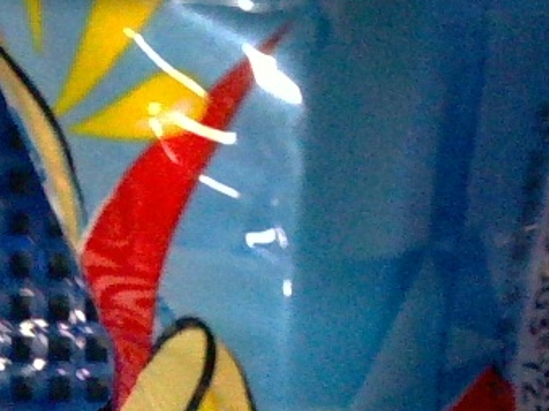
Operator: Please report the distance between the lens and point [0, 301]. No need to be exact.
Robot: ~23 centimetres
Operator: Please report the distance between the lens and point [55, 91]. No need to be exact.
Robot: ~7 centimetres
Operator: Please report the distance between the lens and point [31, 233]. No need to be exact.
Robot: ~23 centimetres
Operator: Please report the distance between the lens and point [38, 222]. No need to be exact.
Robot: ~23 centimetres
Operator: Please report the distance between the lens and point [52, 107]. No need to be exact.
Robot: ~7 centimetres
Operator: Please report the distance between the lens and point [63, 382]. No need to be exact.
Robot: ~24 centimetres
